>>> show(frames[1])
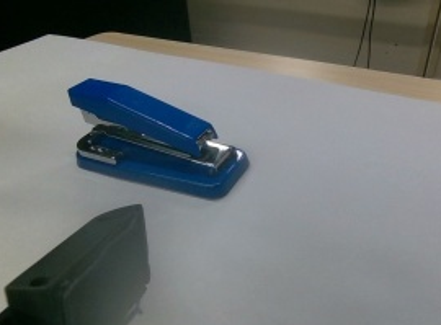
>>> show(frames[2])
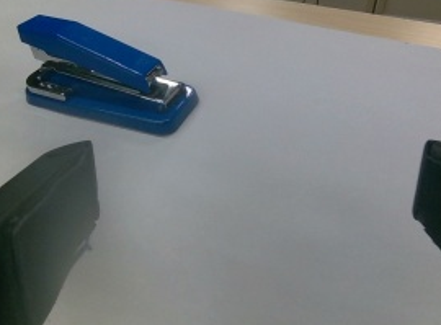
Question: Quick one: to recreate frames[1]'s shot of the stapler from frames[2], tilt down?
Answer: No

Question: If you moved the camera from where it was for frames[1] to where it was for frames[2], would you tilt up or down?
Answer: Down

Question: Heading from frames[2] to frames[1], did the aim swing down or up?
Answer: Up

